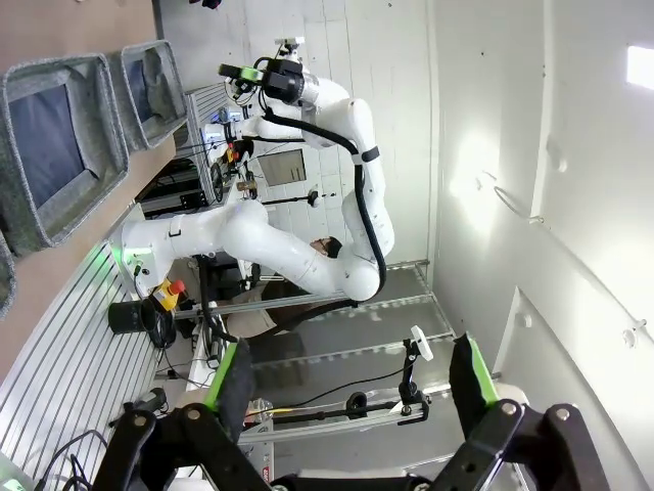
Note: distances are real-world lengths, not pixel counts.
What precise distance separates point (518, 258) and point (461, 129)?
56.80 inches

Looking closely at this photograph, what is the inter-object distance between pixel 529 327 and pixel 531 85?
5.778 feet

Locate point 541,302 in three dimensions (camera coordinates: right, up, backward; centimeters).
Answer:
(148.9, -36.1, -230.6)

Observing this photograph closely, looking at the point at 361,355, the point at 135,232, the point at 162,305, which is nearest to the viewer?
the point at 135,232

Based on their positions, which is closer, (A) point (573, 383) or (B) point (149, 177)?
(B) point (149, 177)

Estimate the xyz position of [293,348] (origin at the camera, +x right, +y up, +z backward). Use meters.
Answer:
(-0.352, -0.954, -3.541)

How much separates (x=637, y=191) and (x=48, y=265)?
211.4cm

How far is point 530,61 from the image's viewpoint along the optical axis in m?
2.023

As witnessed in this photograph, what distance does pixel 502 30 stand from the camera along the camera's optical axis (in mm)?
2264

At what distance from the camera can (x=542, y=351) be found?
2.330 m

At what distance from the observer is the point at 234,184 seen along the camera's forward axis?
245.5 cm

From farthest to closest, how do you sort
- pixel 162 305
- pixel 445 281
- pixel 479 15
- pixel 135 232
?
1. pixel 445 281
2. pixel 479 15
3. pixel 162 305
4. pixel 135 232

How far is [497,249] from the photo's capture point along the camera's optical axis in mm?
2930

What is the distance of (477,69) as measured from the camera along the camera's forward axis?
2.776 metres

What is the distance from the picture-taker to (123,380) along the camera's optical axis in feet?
2.595

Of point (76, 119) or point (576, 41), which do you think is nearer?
point (76, 119)

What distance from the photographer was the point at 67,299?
624mm

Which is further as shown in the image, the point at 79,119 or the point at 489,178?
the point at 489,178

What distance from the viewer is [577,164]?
1780 millimetres

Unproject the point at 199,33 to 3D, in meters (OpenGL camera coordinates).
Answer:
(-1.351, 2.262, -3.231)

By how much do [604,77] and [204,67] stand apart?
11.681 ft

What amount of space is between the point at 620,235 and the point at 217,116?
2.479m

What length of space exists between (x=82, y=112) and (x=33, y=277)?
11.54 inches
